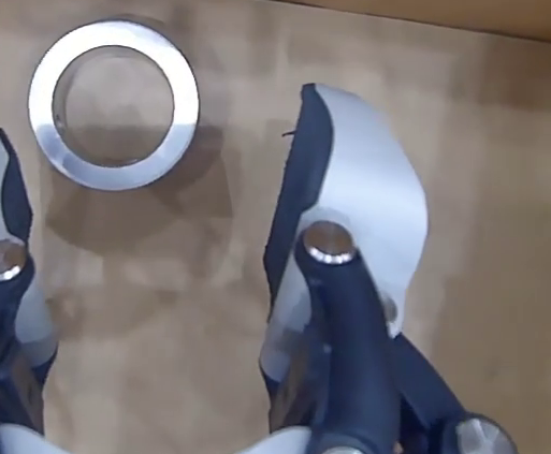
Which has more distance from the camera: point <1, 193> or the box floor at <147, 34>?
the box floor at <147, 34>

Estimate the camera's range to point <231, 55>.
roughly 15.2 cm

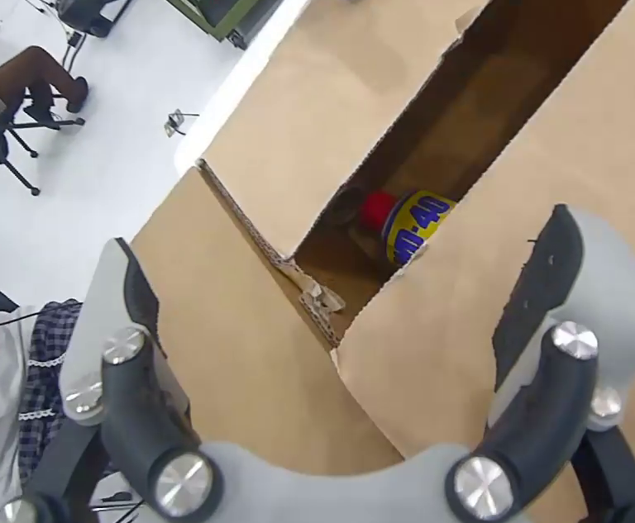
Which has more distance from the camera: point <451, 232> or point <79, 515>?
point <451, 232>

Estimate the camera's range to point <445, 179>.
roughly 31.0 cm

